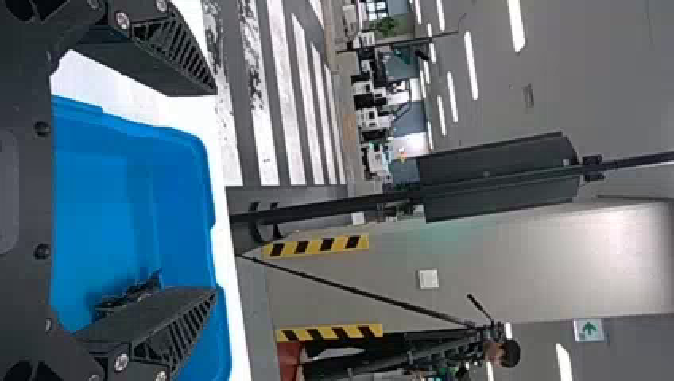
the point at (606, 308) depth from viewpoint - 217.5 centimeters
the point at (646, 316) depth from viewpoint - 247.4 centimeters
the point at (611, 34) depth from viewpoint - 252.7 centimeters
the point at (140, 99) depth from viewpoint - 46.2 centimeters
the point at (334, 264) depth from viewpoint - 248.6 centimeters
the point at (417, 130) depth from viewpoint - 923.2 centimeters
